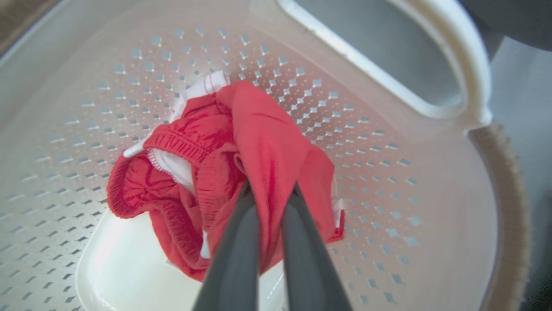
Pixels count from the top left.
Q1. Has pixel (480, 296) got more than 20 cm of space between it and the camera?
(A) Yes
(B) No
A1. B

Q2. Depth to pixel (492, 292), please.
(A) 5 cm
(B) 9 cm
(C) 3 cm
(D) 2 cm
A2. B

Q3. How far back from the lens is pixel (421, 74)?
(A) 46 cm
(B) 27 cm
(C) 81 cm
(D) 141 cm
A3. B

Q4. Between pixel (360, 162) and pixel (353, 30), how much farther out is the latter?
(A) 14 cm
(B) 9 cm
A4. B

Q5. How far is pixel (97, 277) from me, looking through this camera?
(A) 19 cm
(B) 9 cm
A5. A

